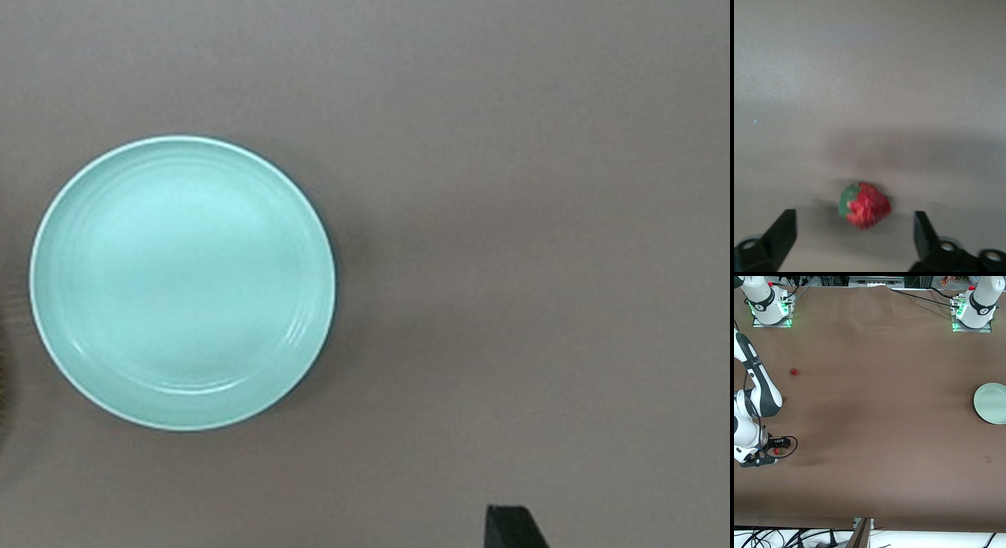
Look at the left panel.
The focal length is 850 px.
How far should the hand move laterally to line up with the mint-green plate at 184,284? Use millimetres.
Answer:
I'd say 63 mm to the left.
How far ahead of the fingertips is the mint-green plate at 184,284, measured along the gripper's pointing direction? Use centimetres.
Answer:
40.0 cm ahead.
